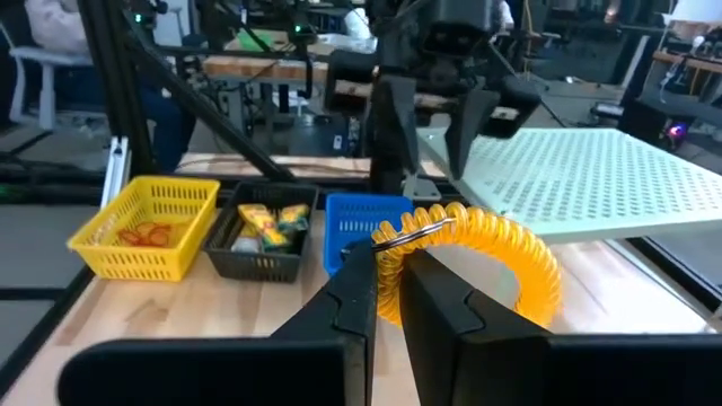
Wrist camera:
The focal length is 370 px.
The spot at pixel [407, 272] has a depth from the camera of 9 centimeters.
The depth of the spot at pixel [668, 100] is 284 centimeters.
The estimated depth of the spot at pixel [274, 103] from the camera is 278 centimeters.
